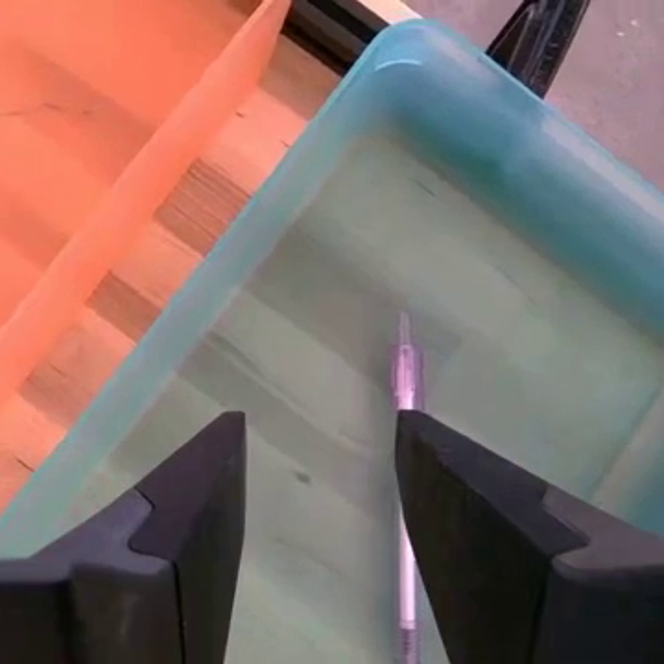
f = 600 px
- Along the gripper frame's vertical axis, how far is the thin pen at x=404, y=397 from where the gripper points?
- 5.3 centimeters down.
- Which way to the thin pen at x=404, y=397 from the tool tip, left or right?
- Right.
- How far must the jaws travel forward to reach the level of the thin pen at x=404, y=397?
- Approximately 12.0 centimeters.
